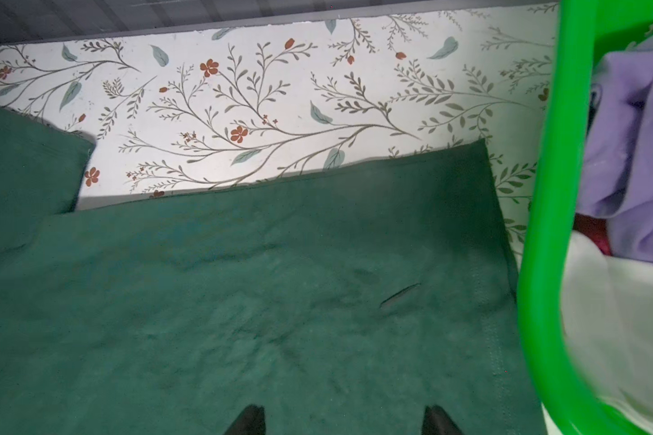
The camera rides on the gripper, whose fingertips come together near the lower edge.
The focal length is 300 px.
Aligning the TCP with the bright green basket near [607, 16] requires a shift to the right.
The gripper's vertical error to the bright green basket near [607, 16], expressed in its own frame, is 0.12 m up.
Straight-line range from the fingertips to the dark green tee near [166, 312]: 0.21 m.
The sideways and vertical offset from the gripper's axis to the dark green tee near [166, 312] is 0.14 m left and 0.07 m down.
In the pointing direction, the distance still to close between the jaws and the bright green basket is 0.16 m.
